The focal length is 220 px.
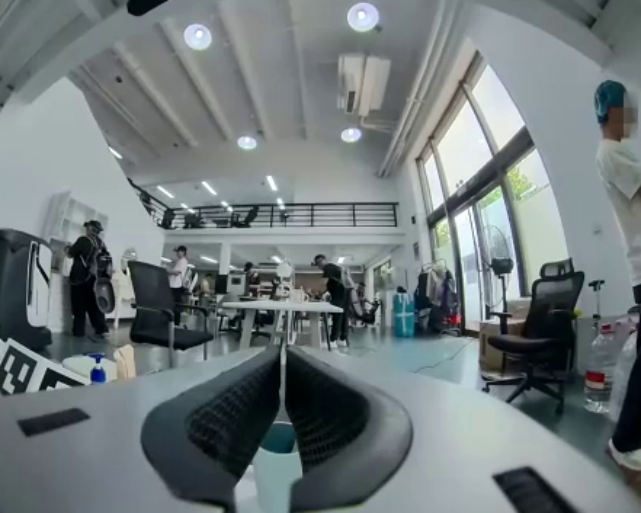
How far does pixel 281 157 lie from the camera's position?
5.927 metres

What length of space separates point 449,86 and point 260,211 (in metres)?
5.471

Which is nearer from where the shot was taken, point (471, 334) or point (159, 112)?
point (471, 334)

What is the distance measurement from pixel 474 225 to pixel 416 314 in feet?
6.742

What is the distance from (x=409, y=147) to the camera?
16.050 ft

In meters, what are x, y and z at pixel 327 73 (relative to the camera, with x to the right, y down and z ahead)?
(0.283, -4.001, 3.943)

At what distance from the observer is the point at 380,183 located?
5993 millimetres

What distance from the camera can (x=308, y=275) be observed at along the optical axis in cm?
638.4

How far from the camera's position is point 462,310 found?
3.668m

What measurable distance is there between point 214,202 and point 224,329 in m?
4.121

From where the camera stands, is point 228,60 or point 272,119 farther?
point 272,119

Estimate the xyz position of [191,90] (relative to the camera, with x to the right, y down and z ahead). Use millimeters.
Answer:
(-3122, -4159, 4013)

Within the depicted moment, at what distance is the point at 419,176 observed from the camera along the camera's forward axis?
516.7cm

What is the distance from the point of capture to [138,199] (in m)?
3.331

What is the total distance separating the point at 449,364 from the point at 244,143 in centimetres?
584.3

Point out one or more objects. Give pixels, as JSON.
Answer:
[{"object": "cup", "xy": [272, 467]}]

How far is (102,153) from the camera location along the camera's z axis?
224.8 cm

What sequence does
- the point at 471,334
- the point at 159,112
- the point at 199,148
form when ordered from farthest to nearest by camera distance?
1. the point at 199,148
2. the point at 159,112
3. the point at 471,334
